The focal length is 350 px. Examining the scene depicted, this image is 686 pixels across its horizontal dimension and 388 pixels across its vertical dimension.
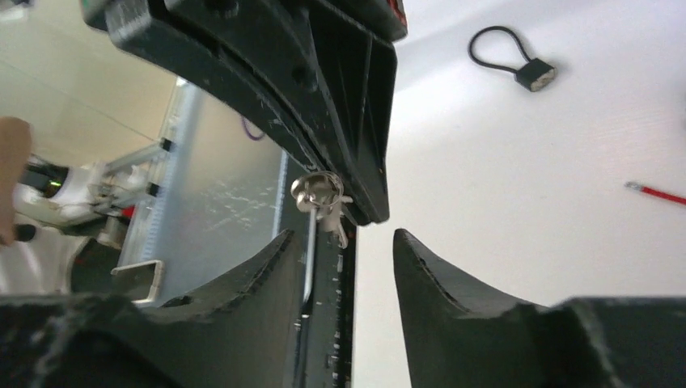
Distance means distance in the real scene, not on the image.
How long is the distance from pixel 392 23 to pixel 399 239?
8.8cm

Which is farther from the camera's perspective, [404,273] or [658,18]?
[658,18]

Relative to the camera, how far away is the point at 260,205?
0.603 meters

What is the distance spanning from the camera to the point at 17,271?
81.9 cm

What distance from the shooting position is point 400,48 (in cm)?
57.5

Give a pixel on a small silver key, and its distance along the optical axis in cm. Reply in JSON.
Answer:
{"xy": [330, 217], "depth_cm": 15.4}

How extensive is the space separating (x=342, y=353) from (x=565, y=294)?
10.16 inches

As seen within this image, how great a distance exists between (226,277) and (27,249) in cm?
107.0

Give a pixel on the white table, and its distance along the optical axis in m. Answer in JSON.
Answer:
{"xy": [501, 178], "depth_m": 0.409}

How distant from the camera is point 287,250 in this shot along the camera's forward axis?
12.4 cm

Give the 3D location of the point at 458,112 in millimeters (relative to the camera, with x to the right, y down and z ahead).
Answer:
(152, -111, 472)

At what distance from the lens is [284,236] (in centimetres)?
13.4

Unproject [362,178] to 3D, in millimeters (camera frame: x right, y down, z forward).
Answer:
(7, -7, 148)

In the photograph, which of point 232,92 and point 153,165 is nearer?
point 232,92

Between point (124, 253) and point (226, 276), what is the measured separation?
844mm

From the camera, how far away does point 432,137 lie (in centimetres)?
48.0

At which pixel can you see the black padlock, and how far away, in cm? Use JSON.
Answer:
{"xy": [533, 74], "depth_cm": 41.5}

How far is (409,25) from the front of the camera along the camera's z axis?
0.586 meters

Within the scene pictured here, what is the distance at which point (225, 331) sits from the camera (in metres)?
0.063

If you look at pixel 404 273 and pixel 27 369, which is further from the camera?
pixel 404 273
